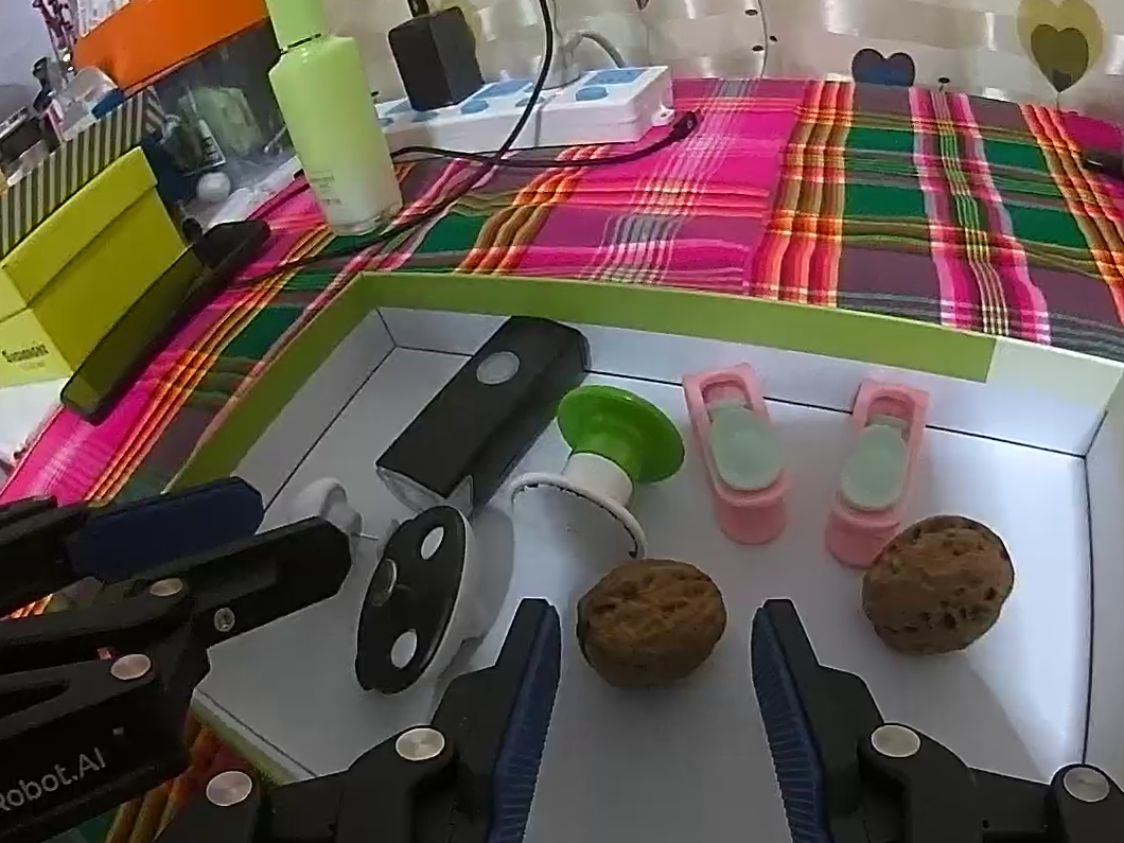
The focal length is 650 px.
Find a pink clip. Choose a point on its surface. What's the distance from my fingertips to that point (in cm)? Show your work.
Where the fingertips would meet: pixel (655, 635), depth: about 12.9 cm
Pink clip: pixel (751, 511), depth: about 14.4 cm
Forward = object depth - fingertip depth = 14.4 - 12.9 = 1.5 cm
Right of the fingertips: about 2.2 cm
Down from the fingertips: about -2.4 cm
Straight-line distance = sqrt(forward^2 + right^2 + down^2) = sqrt(1.5^2 + 2.2^2 + (-2.4)^2) = 3.6 cm
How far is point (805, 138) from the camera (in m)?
0.312
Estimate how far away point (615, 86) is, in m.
0.337
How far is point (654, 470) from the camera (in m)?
0.157
